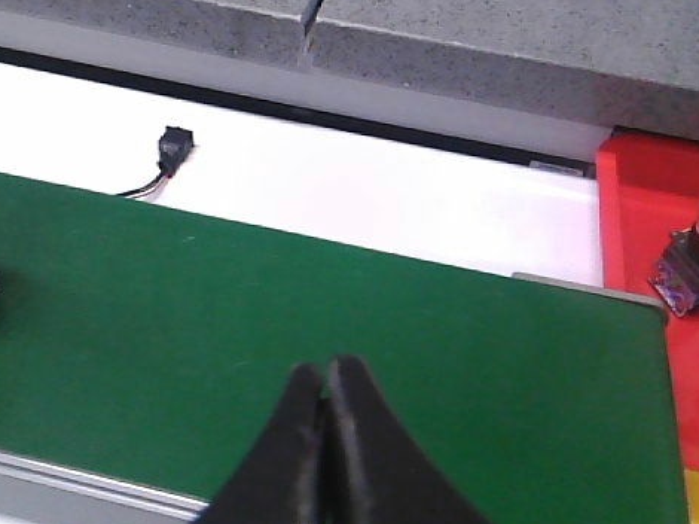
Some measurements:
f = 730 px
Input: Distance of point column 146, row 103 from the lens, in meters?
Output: 0.553m.
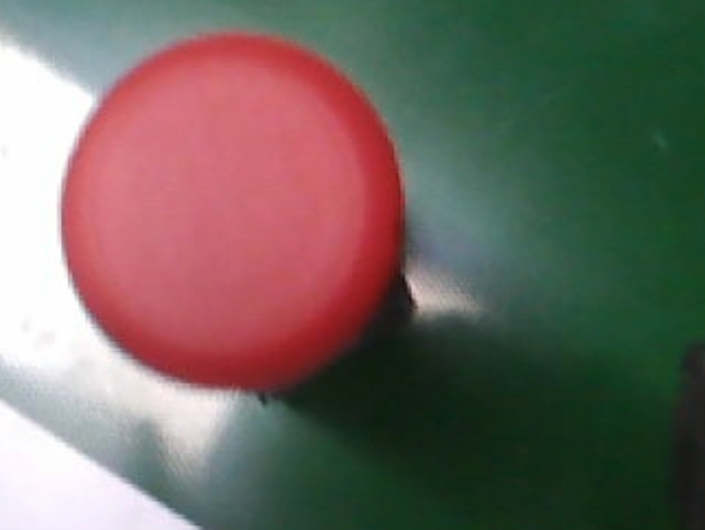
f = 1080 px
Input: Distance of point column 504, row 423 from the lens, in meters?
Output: 0.186m.
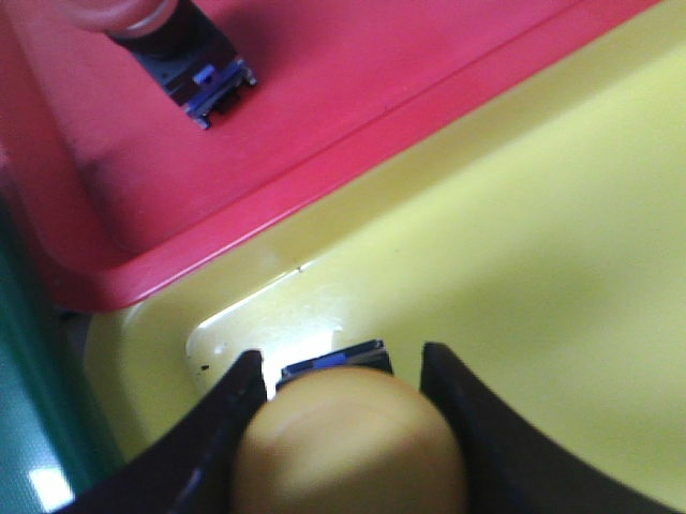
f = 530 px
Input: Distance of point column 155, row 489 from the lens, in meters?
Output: 0.066m.
